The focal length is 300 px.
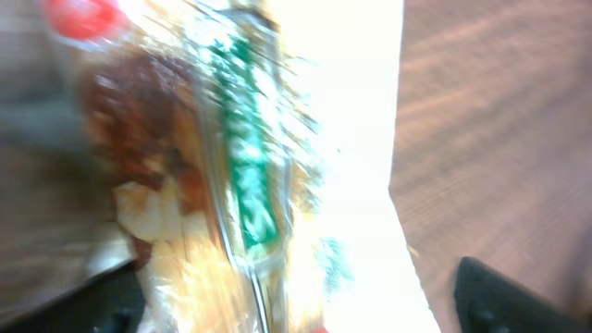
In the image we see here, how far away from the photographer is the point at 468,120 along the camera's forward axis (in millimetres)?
193

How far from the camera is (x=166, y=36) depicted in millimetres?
117

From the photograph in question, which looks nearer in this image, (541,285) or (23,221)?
(23,221)

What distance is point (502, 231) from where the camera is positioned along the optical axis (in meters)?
0.237

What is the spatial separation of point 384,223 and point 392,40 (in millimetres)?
107

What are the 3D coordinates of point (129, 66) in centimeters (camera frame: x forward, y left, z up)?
(11.4, 6.4, 3.9)

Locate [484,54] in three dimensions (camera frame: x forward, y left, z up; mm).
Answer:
(185, -116, 70)

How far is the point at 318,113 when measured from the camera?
6.11 inches

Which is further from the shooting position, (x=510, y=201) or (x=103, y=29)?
(x=510, y=201)

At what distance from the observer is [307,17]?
0.140m

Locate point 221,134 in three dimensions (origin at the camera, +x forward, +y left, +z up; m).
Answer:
(0.133, 0.034, 0.015)

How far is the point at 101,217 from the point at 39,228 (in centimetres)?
2.2

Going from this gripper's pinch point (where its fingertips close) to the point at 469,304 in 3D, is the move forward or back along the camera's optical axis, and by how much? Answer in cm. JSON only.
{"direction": "back", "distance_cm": 2.2}

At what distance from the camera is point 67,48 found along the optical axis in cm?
10.7

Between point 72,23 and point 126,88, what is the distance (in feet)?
0.084

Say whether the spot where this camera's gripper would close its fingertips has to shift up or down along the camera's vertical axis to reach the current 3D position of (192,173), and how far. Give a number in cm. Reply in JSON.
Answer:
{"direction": "up", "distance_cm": 3.1}

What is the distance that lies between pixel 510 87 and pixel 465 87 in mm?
42

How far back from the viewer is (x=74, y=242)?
125mm

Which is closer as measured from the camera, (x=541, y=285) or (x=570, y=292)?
(x=541, y=285)

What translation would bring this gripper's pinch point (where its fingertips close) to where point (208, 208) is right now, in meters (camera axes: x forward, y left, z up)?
(0.039, 0.039, 0.015)

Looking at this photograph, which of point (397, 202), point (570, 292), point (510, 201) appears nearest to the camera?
point (397, 202)

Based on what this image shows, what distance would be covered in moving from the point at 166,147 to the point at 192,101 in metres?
0.023

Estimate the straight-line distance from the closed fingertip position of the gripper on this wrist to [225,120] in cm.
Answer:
7.3

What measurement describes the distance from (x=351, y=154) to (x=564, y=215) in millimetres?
235

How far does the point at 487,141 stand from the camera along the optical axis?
204 mm

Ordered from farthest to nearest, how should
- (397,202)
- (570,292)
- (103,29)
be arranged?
1. (570,292)
2. (397,202)
3. (103,29)

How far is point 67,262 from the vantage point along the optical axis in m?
0.126
